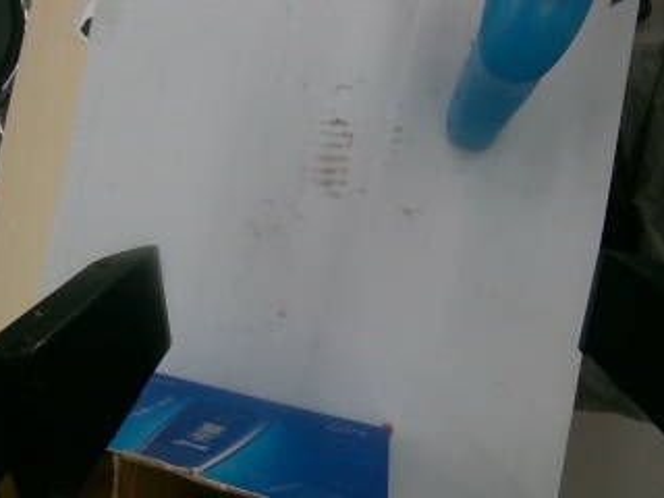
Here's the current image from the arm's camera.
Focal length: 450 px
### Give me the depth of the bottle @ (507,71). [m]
0.251 m

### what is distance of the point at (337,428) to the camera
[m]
0.367 m

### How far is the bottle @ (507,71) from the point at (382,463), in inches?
10.5 in

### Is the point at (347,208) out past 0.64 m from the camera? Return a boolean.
False

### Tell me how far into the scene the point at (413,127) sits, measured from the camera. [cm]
40.3 cm

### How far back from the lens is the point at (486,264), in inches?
15.3 in

